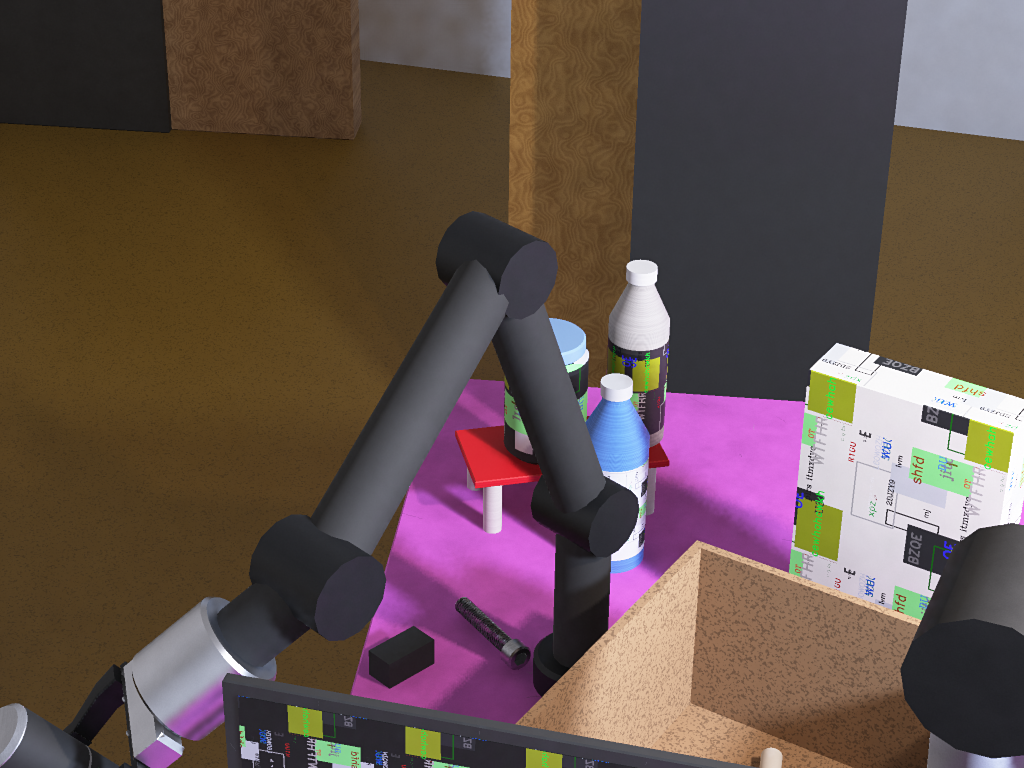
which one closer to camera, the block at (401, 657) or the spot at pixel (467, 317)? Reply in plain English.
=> Comparing how far the block at (401, 657) and the spot at pixel (467, 317) are from the camera, the nearer is the spot at pixel (467, 317).
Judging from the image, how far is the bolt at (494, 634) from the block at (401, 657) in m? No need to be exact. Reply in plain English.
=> The direct distance between the bolt at (494, 634) and the block at (401, 657) works out to 0.1m.
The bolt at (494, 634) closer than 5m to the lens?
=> yes
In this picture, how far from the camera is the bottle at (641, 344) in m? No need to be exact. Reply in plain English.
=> The range from the camera to the bottle at (641, 344) is 2.1m.
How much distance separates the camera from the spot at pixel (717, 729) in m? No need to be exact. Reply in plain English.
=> From where the picture was taken, the spot at pixel (717, 729) is about 1.9m away.
